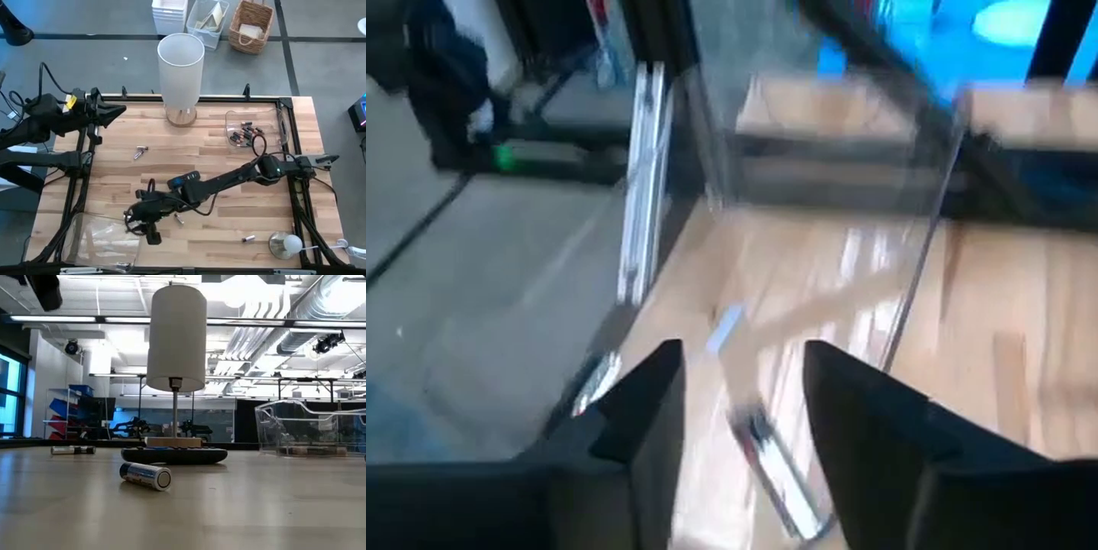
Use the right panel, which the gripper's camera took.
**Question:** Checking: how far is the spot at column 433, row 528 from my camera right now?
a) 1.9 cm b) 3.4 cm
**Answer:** b) 3.4 cm

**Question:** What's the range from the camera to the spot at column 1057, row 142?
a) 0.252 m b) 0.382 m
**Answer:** b) 0.382 m

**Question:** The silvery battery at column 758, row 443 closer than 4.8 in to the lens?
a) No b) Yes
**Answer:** a) No

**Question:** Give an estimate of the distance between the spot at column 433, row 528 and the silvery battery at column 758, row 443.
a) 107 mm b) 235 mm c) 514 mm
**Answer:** b) 235 mm

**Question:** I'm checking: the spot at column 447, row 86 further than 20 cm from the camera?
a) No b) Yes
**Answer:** b) Yes

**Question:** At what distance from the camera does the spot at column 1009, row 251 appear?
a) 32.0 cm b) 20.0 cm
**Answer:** a) 32.0 cm

